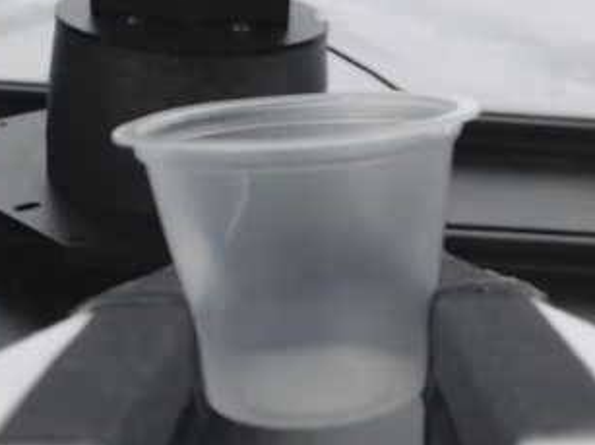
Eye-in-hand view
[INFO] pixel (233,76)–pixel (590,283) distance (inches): 7.2
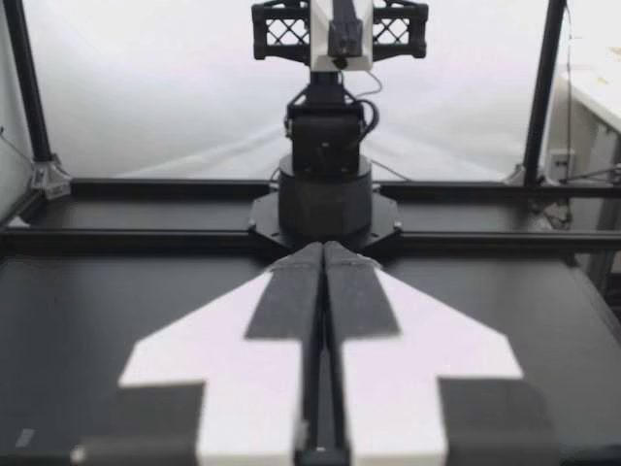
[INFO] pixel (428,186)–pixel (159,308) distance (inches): 18.1
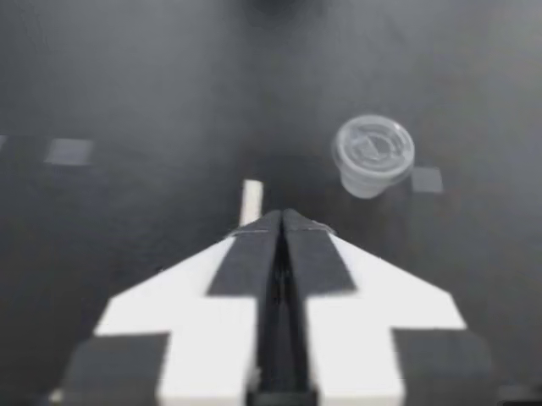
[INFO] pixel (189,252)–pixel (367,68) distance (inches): 7.1
